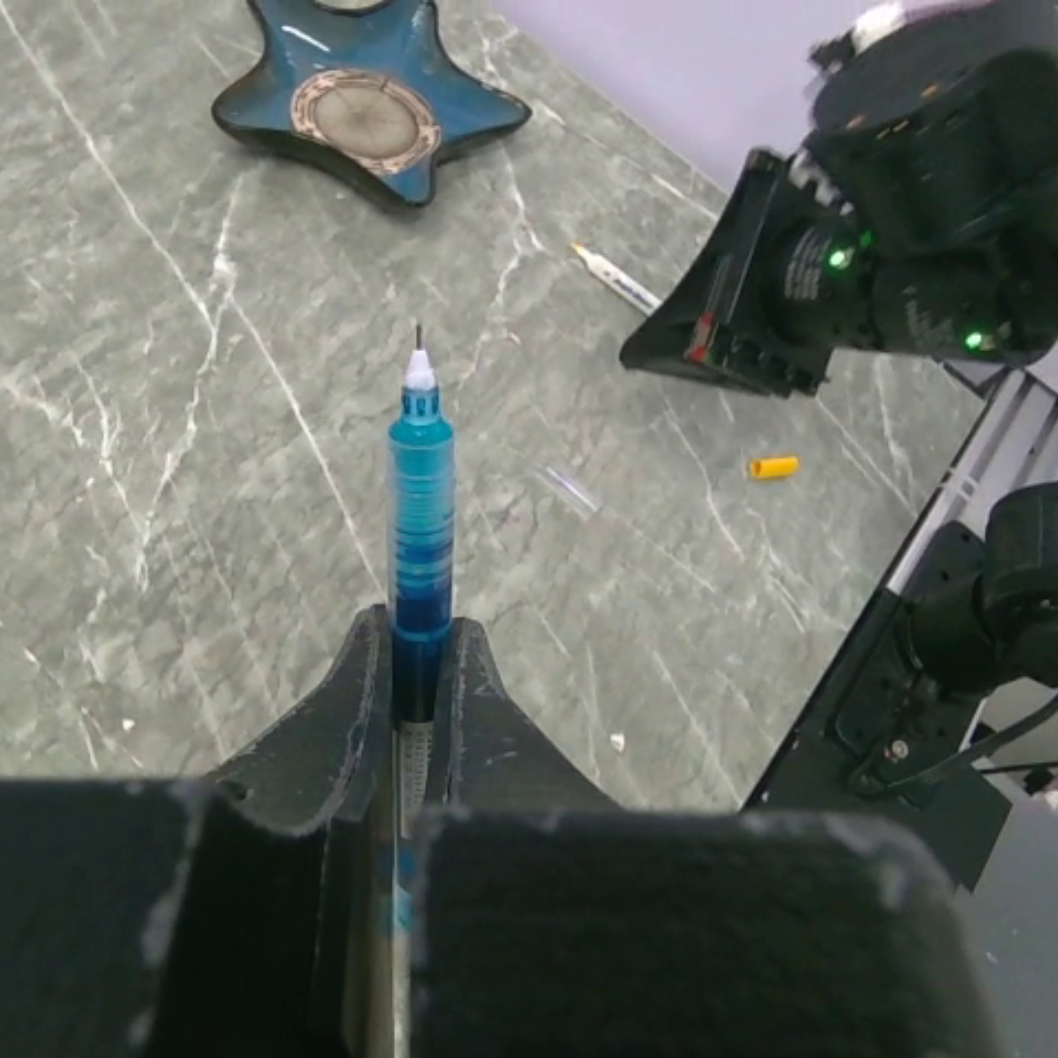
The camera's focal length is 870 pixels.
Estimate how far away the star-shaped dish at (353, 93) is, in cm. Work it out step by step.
True size ≈ 17.2 cm
Edges: (264, 41), (497, 136)
Apparent size = √((497 − 264)² + (136 − 41)²) = 252 px
Depth = focal length × true size / apparent size = 870 × 17.2 / 252 = 59.4 cm
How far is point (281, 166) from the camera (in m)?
0.575
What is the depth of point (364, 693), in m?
0.105
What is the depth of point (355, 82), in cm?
61.7
